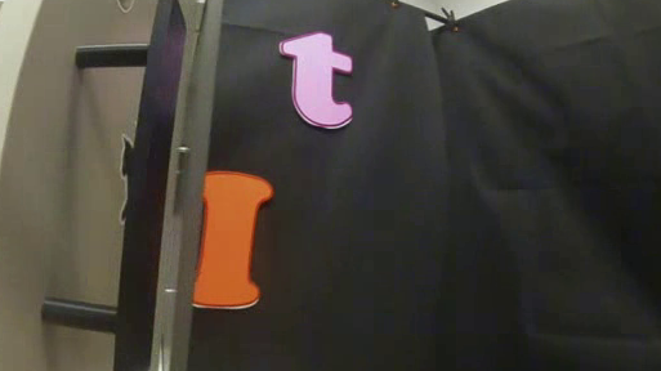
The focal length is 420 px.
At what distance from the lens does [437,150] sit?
1.061 meters

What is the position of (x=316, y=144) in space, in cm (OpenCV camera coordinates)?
(-2.8, -10.1, 91.0)

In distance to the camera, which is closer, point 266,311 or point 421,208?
point 266,311

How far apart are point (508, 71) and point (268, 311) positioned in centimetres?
91.9

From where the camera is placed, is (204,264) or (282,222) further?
(282,222)

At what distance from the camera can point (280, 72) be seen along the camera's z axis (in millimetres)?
916

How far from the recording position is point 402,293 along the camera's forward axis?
3.057ft

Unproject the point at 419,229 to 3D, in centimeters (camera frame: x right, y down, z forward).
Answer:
(22.0, 11.3, 98.2)

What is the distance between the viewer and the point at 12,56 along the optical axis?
0.085m

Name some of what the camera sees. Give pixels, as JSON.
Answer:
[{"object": "dark bar handle", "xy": [143, 190]}]

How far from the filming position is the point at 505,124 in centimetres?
98.8

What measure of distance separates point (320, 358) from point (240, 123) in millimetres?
595

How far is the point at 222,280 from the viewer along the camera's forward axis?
71.7cm

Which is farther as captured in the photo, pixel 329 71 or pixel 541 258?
pixel 329 71

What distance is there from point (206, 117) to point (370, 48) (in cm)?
83.9

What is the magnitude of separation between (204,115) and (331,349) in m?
0.690

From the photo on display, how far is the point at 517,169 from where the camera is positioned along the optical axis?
93.7 centimetres

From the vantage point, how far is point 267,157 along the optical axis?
33.33 inches
